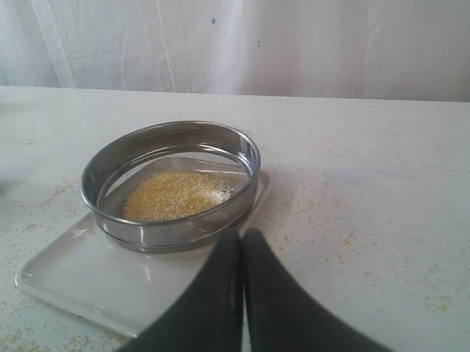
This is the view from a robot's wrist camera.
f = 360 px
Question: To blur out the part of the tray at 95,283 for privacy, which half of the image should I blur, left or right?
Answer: left

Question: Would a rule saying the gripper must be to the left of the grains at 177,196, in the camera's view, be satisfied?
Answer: no

